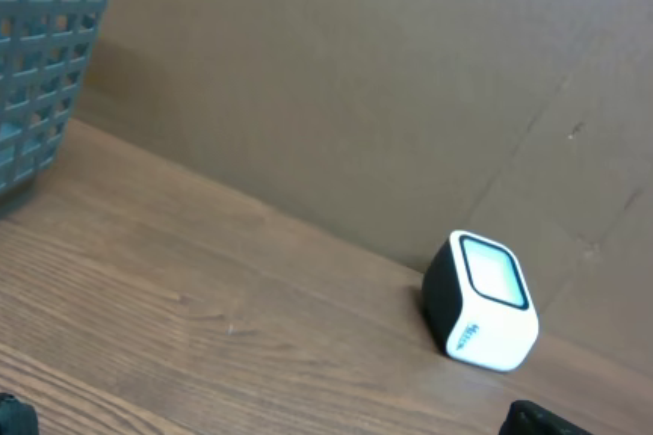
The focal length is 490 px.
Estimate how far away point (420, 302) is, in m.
0.561
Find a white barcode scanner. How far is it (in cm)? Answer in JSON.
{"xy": [478, 305], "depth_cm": 46.4}
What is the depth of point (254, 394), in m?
0.345
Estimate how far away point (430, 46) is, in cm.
53.0
